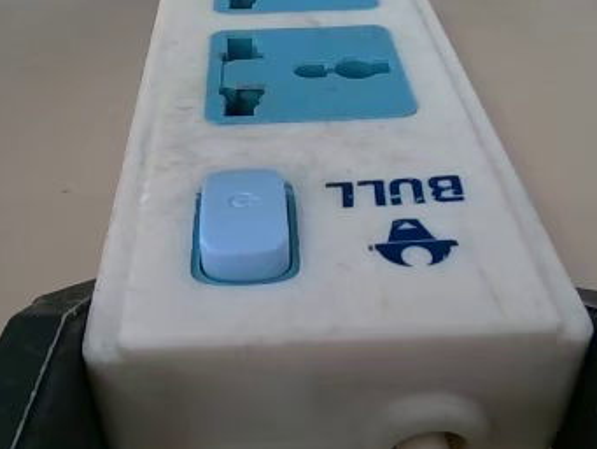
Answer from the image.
**Question:** How far away does point <279, 100> sit from the point where this was shot?
**Answer:** ~11.1 centimeters.

**Question:** Could you estimate how far point <555, 446> is from the camera?
**Answer:** ~8.5 centimeters.

**Question:** What's the as-the-crow-flies distance from point <170, 135> to point <32, 365>?
**Answer:** ~4.5 centimeters.

**Question:** Tell me the distance from the viewpoint to point <426, 356>.
**Answer:** ~7.5 centimeters.

